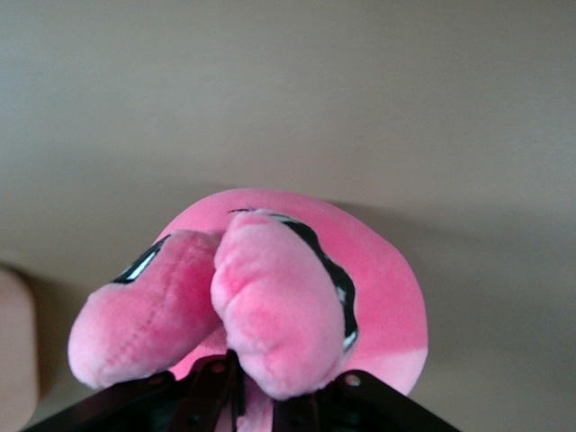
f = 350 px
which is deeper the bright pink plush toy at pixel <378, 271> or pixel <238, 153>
pixel <238, 153>

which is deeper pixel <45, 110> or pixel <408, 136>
pixel <45, 110>

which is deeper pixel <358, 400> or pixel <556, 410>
pixel <556, 410>

